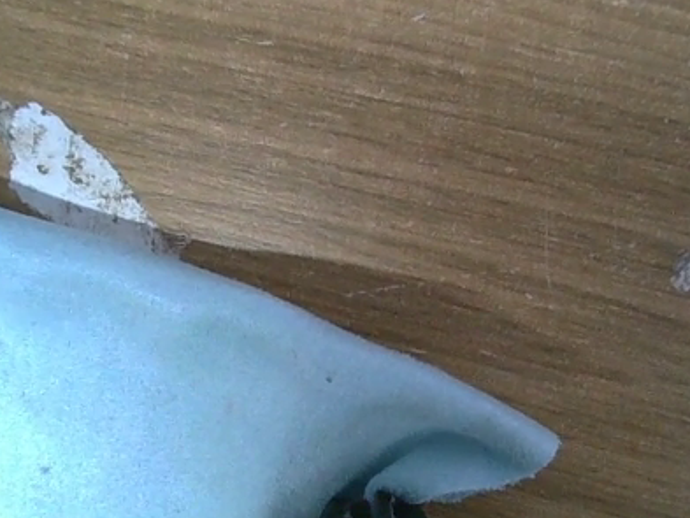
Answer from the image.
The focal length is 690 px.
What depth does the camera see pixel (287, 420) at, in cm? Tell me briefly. The estimated depth of pixel (287, 420) from the camera is 8.9 centimetres.
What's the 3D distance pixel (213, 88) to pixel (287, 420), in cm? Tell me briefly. A string stretched from pixel (213, 88) to pixel (287, 420) would measure 4.3 centimetres.
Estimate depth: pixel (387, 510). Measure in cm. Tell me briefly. Measured from the camera, pixel (387, 510) is 8.6 centimetres away.
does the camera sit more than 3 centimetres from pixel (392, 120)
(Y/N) Y
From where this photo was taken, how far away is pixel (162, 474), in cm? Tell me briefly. Measured from the camera, pixel (162, 474) is 9.6 centimetres away.
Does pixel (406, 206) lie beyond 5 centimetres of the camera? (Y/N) Y
